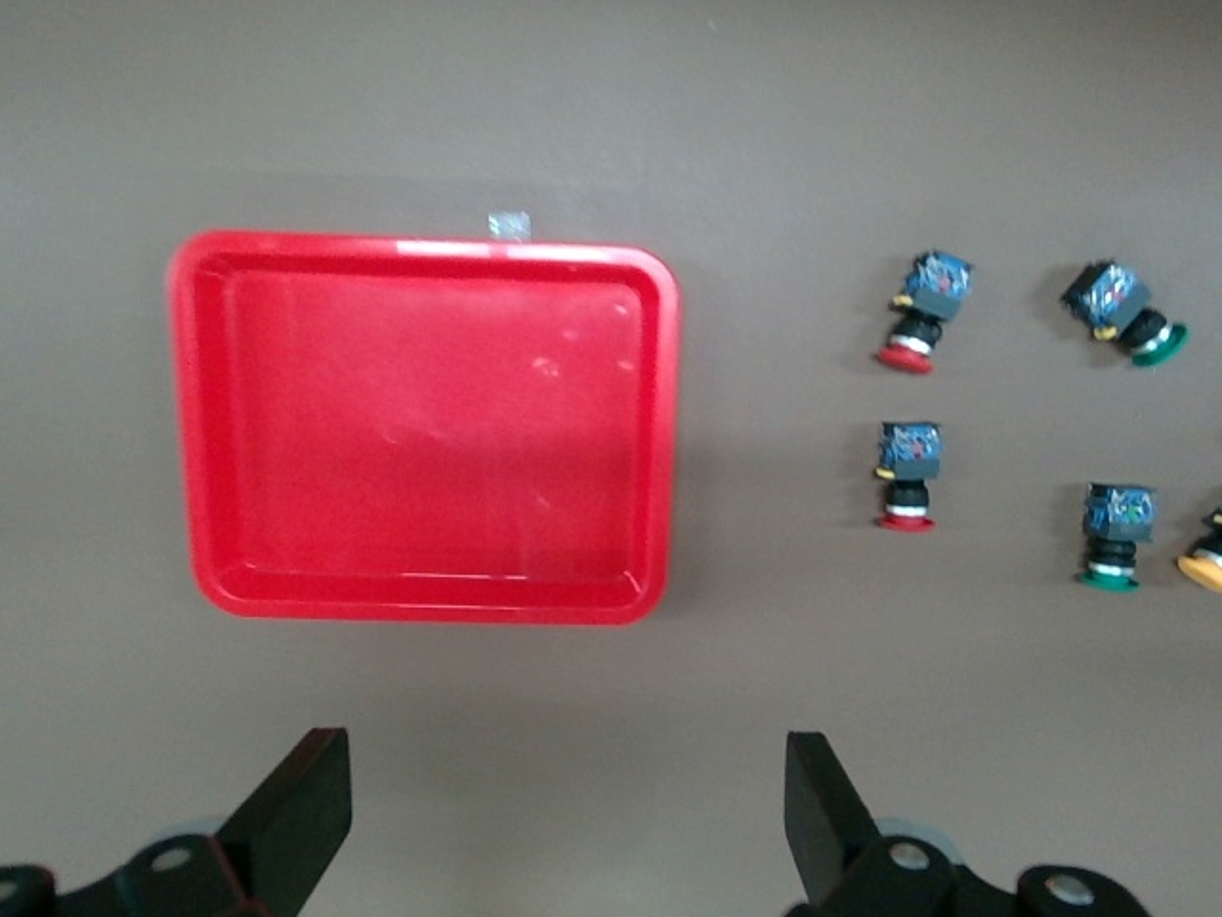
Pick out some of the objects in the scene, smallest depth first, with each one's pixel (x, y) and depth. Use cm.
- small toy figure: [932, 295]; 49.6 cm
- small toy figure: [1108, 297]; 50.2 cm
- small toy figure: [909, 451]; 51.8 cm
- red plastic tray: [375, 428]; 52.4 cm
- small toy figure: [1117, 518]; 53.6 cm

